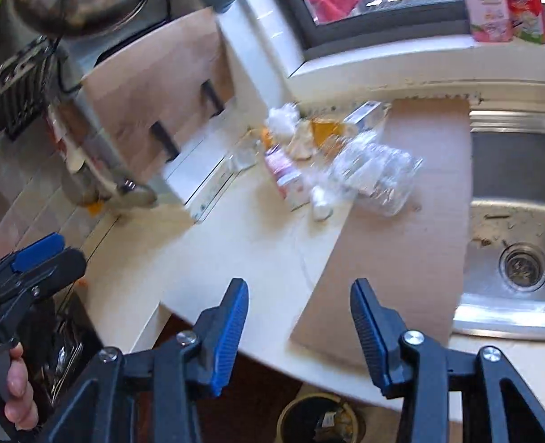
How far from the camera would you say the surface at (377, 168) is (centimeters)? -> The camera is 33.8cm from the surface at (377, 168).
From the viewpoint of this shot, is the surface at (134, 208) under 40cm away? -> No.
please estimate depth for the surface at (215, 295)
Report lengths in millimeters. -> Close to 394mm.
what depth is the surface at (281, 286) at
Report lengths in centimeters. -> Approximately 34.6cm.
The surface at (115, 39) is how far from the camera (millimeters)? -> 371mm, roughly.
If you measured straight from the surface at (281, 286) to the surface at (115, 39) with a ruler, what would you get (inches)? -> Roughly 20.7in in a straight line.
